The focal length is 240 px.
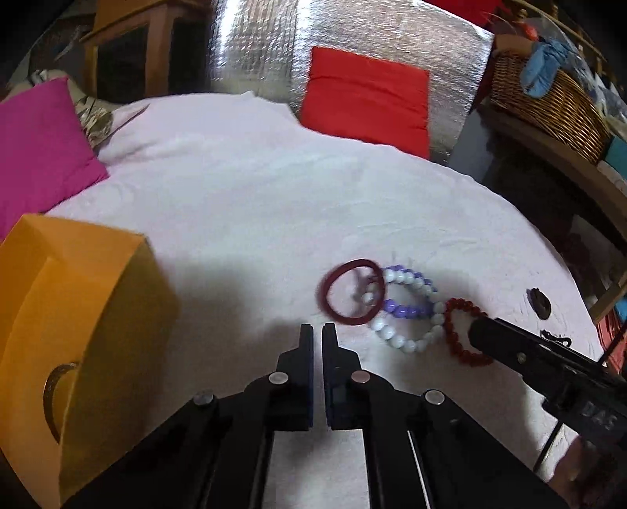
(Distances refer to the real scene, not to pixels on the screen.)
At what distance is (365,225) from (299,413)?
20.4 cm

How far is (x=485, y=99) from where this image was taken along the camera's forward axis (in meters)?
0.549

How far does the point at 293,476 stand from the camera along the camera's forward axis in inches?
3.53

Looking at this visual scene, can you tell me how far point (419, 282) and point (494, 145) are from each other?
1024 millimetres

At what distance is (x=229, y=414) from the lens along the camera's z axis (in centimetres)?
6.4

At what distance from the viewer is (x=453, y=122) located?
677mm

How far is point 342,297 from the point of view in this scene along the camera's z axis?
0.174 metres

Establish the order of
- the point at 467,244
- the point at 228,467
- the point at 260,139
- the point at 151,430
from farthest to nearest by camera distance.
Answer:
the point at 260,139 > the point at 467,244 > the point at 151,430 > the point at 228,467

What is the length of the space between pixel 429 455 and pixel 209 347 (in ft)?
0.431

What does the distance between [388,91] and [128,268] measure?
2.578 ft

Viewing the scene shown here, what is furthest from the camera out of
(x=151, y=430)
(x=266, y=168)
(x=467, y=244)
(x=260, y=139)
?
(x=260, y=139)

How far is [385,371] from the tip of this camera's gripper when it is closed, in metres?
0.056

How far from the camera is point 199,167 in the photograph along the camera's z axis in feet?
0.998

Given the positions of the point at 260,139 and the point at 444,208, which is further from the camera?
the point at 260,139

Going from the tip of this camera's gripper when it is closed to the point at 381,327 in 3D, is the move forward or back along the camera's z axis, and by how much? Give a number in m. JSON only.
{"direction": "forward", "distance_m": 0.030}

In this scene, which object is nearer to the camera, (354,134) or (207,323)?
(207,323)

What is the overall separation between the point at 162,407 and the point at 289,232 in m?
0.173

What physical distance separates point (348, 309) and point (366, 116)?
2.014ft

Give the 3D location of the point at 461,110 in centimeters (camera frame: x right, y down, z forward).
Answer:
(55.8, -59.7, 63.0)

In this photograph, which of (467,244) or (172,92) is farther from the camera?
(172,92)

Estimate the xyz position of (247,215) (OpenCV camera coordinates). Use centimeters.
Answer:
(-6.4, -5.3, 22.6)

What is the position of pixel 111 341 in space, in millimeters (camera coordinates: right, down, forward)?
(-85, 31, 72)

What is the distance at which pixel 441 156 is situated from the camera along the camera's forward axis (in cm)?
79.7

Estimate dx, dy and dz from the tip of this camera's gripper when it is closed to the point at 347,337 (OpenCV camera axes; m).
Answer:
(0.023, 0.010, 0.023)

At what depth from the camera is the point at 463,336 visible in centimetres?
16.2

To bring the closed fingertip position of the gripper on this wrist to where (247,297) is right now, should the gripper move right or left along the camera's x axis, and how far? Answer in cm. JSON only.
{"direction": "left", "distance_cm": 4.5}

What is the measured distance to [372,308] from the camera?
169mm
